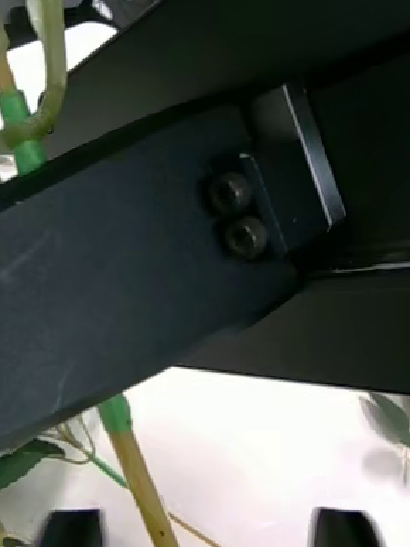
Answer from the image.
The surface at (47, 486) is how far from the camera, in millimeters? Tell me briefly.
390 mm from the camera.
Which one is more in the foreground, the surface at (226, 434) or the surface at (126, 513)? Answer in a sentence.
The nearer one is the surface at (126, 513).
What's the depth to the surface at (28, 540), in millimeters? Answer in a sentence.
The camera is 364 mm from the surface at (28, 540).
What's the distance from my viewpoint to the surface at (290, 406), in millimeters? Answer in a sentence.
Its depth is about 542 mm.
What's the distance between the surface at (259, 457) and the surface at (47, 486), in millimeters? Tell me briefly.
Looks like 184 mm.
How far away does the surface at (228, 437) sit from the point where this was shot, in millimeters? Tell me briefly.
Roughly 485 mm.
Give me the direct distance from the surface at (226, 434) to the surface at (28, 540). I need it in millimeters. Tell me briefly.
~184 mm
